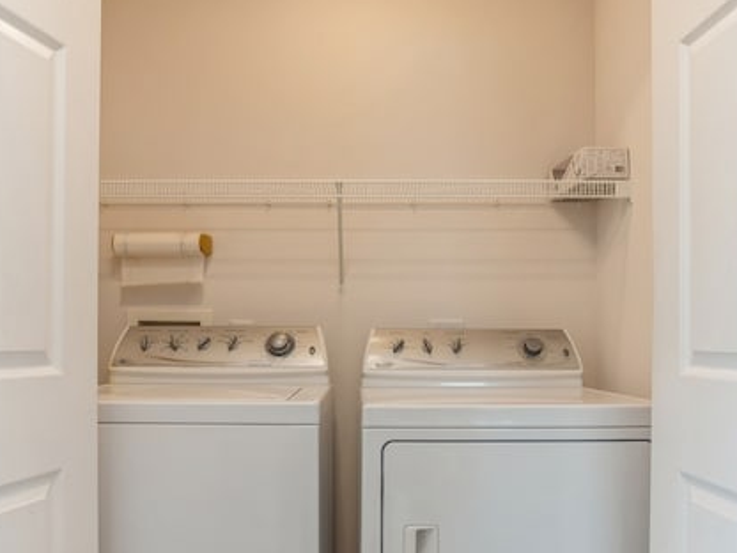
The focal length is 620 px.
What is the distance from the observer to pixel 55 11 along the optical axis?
1.32 meters

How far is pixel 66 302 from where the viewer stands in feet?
4.34

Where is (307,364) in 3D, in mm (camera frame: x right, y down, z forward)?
(-196, 291, 2052)

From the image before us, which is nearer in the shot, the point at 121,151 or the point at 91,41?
the point at 91,41

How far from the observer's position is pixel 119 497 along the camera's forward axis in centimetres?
151

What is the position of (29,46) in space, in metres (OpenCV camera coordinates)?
(-0.62, -0.42, 1.26)

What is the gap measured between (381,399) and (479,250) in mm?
857

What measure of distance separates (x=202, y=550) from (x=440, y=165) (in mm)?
1493

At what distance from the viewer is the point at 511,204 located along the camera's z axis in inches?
89.1

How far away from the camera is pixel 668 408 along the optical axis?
117 cm

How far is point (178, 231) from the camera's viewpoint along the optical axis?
2372 millimetres

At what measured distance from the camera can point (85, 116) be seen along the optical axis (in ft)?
4.60

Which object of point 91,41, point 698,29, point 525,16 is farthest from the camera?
point 525,16

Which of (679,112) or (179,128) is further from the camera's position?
(179,128)

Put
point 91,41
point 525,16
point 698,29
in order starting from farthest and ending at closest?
point 525,16 > point 91,41 > point 698,29

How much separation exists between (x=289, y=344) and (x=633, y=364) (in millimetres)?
1120

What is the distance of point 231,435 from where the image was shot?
150cm

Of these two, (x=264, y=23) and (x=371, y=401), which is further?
(x=264, y=23)

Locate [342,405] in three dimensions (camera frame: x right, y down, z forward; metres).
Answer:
(-0.09, 0.48, 2.29)

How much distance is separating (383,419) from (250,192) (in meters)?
1.16

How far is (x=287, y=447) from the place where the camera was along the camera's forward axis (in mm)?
1494

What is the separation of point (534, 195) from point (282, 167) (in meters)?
0.93

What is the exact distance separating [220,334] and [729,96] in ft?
5.46
